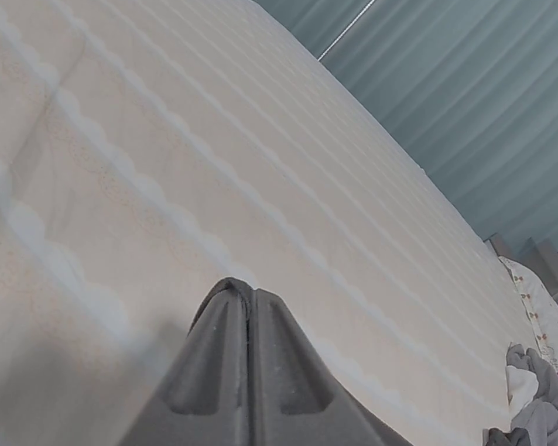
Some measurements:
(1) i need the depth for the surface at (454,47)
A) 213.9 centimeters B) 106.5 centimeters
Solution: B
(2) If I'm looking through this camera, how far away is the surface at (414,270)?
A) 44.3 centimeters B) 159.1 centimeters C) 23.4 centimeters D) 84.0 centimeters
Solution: A
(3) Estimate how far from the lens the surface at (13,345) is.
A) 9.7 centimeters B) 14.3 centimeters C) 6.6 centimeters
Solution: A
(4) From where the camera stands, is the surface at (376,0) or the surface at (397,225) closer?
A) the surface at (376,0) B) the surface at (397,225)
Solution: B
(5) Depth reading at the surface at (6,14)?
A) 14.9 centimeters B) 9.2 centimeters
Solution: A
